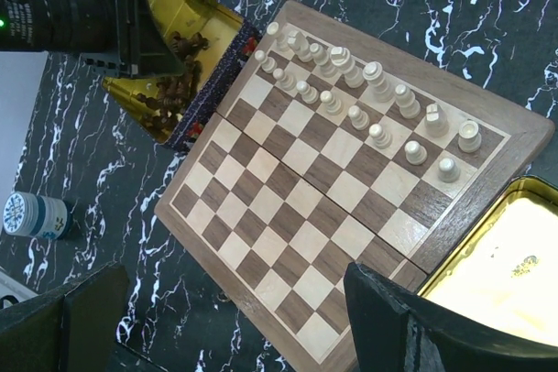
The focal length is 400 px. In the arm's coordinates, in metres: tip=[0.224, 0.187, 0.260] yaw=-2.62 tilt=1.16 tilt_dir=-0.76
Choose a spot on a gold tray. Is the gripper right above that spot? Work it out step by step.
Gold tray: at (537, 277)
Where the gripper would land: (394, 288)
Offset right in the picture: about 0.106 m
Offset up in the picture: about 0.005 m
Picture right, in the arm's axes = (cos(yaw), sin(yaw)) = (cos(-2.62), sin(-2.62)) = (-0.867, -0.498)
Picture up, in the arm's axes = (-sin(yaw), cos(yaw)) = (0.498, -0.867)
Move = offset right * picture right + offset up * picture up = 0.106 * (-0.867, -0.498) + 0.005 * (0.498, -0.867) = (-0.089, -0.057) m
New position = tip + move = (0.224, 0.187) + (-0.089, -0.057) = (0.135, 0.130) m
Distance to move = sqrt((-0.089)^2 + (-0.057)^2) = 0.106 m
Lined up (within 0.02 m)? 0.106 >= 0.02, so no
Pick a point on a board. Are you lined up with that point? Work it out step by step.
Board: at (289, 202)
Where the gripper would land: (394, 288)
Offset right in the picture: about -0.087 m
Offset up in the picture: about 0.086 m
Picture right, in the arm's axes = (cos(yaw), sin(yaw)) = (cos(-2.62), sin(-2.62)) = (-0.867, -0.498)
Picture up, in the arm's axes = (-sin(yaw), cos(yaw)) = (0.498, -0.867)
Move = offset right * picture right + offset up * picture up = -0.087 * (-0.867, -0.498) + 0.086 * (0.498, -0.867) = (0.118, -0.031) m
New position = tip + move = (0.224, 0.187) + (0.118, -0.031) = (0.342, 0.156) m
Distance to move = sqrt(0.118^2 + (-0.031)^2) = 0.122 m
Lined up (within 0.02 m)? 0.122 >= 0.02, so no
